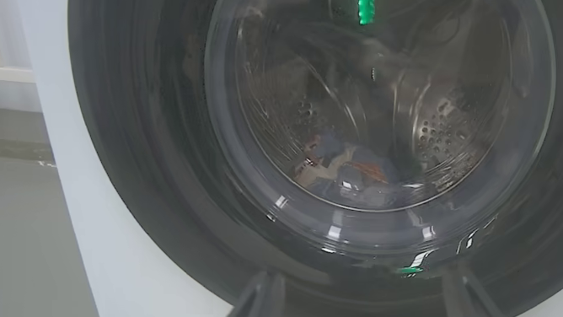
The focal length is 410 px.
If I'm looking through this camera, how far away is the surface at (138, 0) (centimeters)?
35.6
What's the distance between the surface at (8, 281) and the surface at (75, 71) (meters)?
0.700
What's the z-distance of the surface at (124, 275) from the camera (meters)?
0.481
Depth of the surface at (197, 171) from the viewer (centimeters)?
40.0
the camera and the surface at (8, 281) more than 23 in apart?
Yep.
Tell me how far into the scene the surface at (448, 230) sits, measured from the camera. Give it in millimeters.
399
